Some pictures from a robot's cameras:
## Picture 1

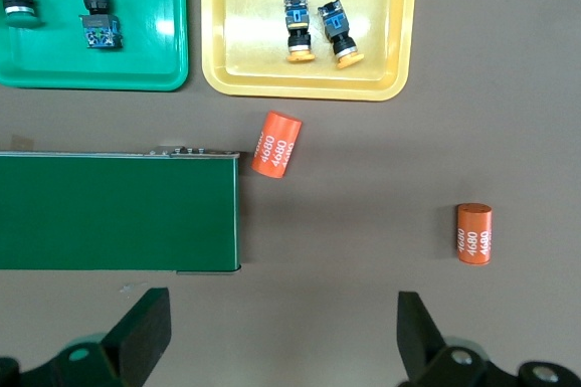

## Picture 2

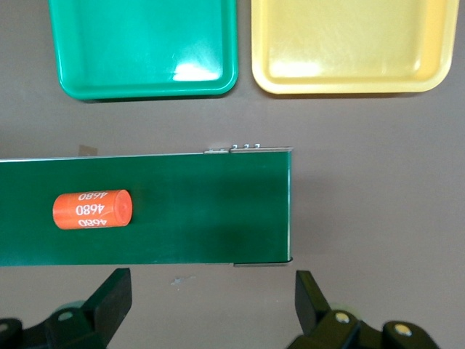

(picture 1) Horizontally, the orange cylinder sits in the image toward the right.
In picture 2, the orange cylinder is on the left.
